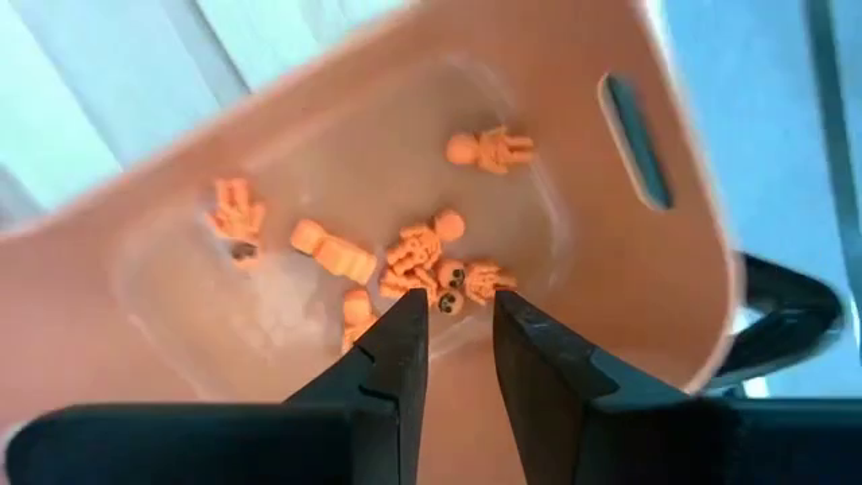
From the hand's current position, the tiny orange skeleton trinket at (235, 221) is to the left.
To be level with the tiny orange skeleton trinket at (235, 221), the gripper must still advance 61 mm.
